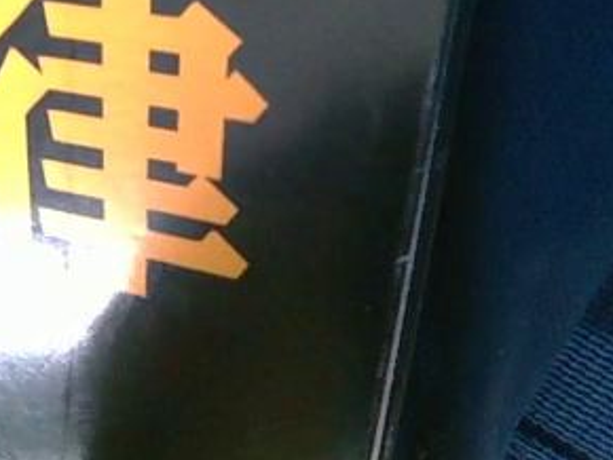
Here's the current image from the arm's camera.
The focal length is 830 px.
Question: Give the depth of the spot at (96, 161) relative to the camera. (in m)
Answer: 0.07

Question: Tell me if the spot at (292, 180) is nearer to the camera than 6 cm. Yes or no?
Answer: No.

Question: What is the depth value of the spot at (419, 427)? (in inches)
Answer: 4

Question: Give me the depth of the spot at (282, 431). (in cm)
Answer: 8

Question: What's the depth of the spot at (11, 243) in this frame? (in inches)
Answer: 3

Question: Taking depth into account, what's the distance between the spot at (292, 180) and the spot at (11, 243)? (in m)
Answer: 0.03

